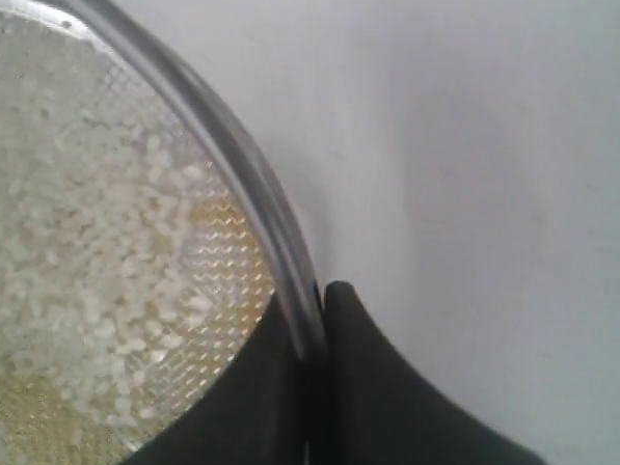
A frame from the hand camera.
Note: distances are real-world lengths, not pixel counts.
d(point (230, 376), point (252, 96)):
122 mm
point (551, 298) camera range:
179 mm
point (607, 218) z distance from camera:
173 mm
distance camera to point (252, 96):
183 mm
